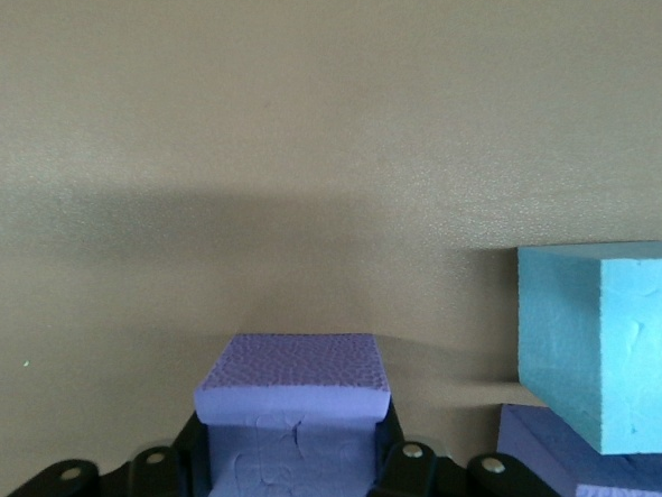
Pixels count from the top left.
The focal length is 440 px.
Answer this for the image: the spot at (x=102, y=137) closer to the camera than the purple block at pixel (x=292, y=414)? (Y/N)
N.
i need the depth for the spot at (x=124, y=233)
It's roughly 18.5 centimetres from the lens.
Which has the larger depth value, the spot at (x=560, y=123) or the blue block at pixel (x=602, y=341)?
Farther: the spot at (x=560, y=123)
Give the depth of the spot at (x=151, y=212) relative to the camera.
Maybe 18.4 centimetres.
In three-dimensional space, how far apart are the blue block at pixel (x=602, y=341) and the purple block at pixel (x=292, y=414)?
It's about 9.5 centimetres.
